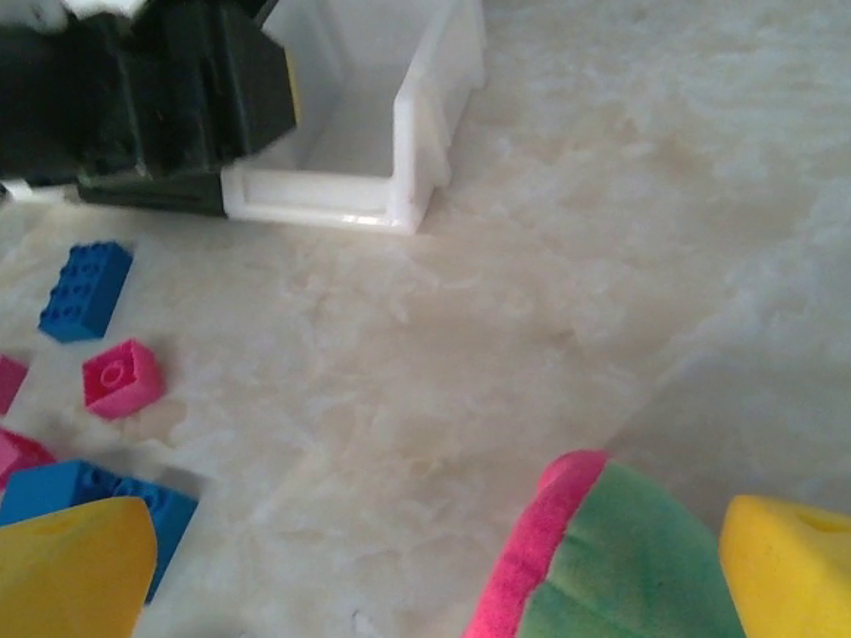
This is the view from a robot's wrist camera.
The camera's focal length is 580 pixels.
How far does the camera sit from the pink brick at (2, 452)? Answer: Approx. 0.283m
Looking at the picture, what's the actual width of the blue brick at (84, 297)? Answer: Approx. 0.038m
Let me know the length of the blue brick at (84, 297). Answer: Approx. 0.065m
